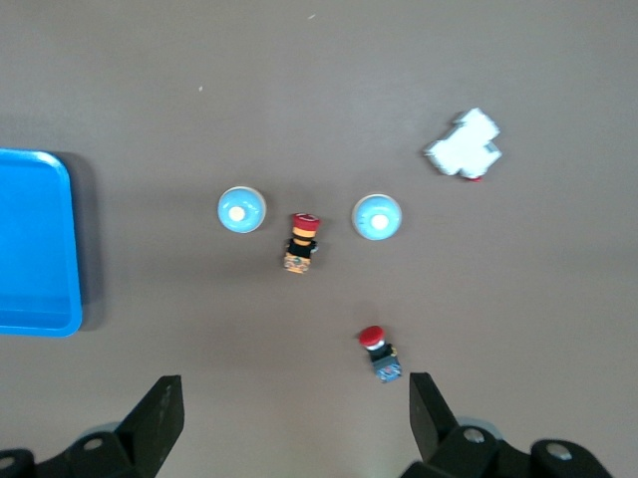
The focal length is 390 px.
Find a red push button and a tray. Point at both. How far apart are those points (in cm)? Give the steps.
Red push button: at (378, 355), depth ~ 55.8 cm
Tray: at (35, 244), depth ~ 54.9 cm
Gap across the image ~ 51.9 cm
Depth gap = 55.8 - 54.9 = 0.9 cm
Distance = sqrt(gap across the image**2 + depth gap**2) = sqrt(51.9**2 + 0.9**2) = 51.9 cm
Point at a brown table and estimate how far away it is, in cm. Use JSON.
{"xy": [399, 80], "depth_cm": 49.3}
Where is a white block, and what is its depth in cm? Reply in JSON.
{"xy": [465, 145], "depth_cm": 47.9}
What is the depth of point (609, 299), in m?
0.56
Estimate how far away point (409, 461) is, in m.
0.63
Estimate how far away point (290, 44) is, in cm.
48.5
